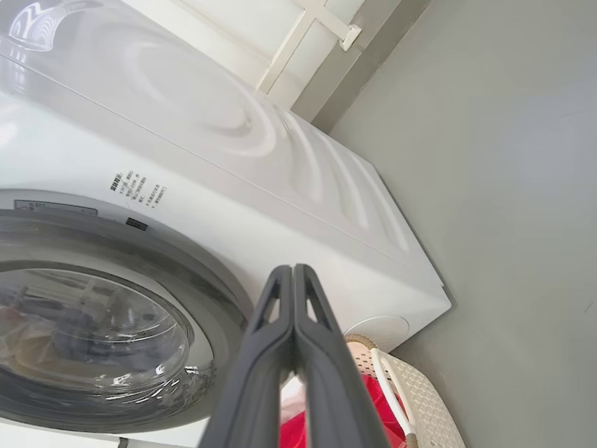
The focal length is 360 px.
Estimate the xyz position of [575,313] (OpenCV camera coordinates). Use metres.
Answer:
(0.316, 0.102, 0.414)

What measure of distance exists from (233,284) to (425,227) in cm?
40.4

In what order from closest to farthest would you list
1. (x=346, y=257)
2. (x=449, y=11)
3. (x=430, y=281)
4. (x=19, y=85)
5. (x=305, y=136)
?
(x=19, y=85) < (x=346, y=257) < (x=430, y=281) < (x=305, y=136) < (x=449, y=11)

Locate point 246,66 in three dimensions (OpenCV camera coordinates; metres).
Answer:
(-0.176, -0.539, 1.199)

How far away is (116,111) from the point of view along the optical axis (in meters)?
0.344

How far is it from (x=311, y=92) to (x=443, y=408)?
1.041 meters

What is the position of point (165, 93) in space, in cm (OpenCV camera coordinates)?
(-16.6, -16.3, 43.3)

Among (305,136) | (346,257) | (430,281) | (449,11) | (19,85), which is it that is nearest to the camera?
(19,85)

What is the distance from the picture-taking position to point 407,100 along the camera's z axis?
88.6 centimetres

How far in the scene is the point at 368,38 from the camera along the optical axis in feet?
3.482

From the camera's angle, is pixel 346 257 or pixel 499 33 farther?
pixel 499 33

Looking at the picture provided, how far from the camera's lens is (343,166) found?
67.4 centimetres

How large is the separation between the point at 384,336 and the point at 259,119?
15.43 inches

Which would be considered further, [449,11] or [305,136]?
[449,11]

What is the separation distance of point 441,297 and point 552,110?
0.330m

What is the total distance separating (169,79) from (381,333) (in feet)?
1.540

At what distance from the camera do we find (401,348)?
1.938 feet

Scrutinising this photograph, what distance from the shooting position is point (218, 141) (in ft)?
1.422

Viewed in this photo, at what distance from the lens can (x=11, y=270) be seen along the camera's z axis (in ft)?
1.201

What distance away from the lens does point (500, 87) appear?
649 mm

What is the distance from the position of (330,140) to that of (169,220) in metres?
0.471

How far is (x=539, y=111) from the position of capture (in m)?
0.560

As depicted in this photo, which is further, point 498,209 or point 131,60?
point 498,209
